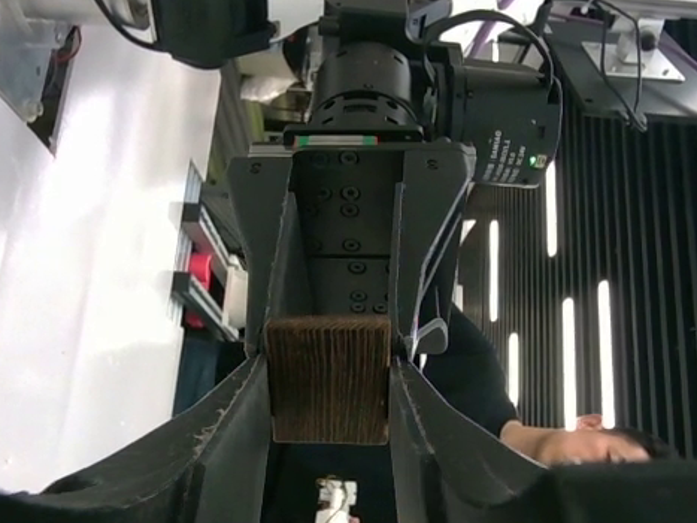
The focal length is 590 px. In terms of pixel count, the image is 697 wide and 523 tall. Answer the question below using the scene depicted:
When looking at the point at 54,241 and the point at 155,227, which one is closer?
the point at 54,241

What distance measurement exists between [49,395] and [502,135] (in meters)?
0.416

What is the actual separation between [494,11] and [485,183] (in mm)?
153

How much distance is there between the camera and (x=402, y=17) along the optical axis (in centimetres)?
30.6

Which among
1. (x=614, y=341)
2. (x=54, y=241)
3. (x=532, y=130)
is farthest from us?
(x=614, y=341)

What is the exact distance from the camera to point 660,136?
11.556 ft

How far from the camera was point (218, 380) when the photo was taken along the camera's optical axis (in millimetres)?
1146

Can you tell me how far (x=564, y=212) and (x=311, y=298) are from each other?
437.6 centimetres

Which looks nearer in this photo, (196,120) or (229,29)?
(229,29)

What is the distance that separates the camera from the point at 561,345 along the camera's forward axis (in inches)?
158.49

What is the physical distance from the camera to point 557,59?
77.1 centimetres

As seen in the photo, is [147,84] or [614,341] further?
[614,341]

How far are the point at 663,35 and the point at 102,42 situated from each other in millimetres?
718

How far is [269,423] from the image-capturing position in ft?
0.464

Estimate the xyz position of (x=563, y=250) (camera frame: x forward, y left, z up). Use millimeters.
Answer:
(4224, -1558, 78)

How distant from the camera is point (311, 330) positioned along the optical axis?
0.455 ft

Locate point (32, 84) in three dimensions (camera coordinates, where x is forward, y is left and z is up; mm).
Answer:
(430, 229, 128)

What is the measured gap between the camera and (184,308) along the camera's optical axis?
0.909 metres

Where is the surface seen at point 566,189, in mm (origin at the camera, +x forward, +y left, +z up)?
(4306, -1602, 528)

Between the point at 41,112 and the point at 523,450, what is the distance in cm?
93.5

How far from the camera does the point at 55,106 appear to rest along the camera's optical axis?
18.42 inches

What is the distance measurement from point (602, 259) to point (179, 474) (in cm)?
411.9

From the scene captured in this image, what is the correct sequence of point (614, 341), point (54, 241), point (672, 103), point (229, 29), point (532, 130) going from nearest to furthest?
point (532, 130) < point (229, 29) < point (54, 241) < point (672, 103) < point (614, 341)
